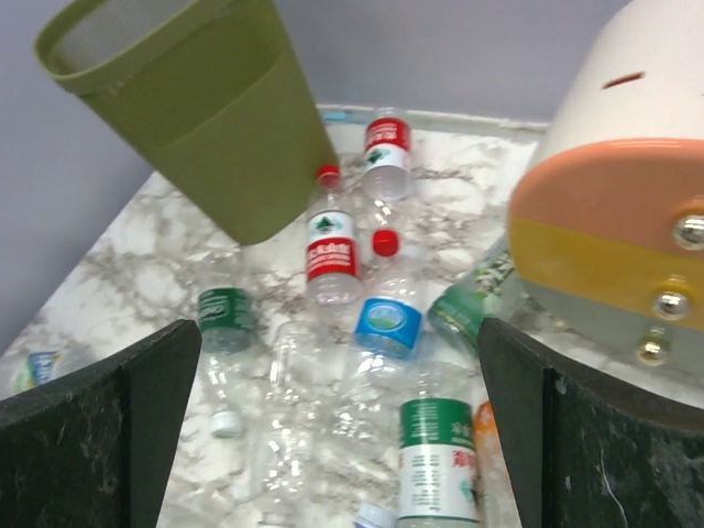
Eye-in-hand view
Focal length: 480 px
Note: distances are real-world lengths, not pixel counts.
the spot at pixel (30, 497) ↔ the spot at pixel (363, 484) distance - 0.409 m
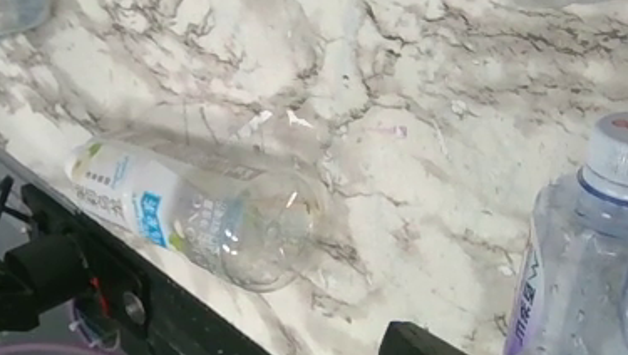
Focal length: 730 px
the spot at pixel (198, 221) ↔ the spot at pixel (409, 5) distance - 0.146 m
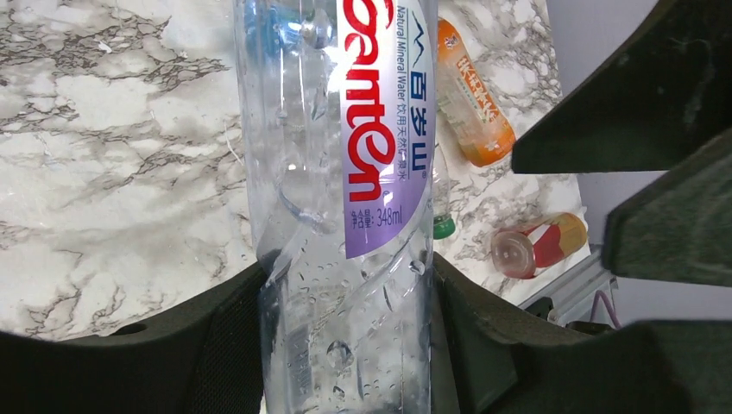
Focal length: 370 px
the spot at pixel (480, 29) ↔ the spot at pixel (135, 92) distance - 0.447 m
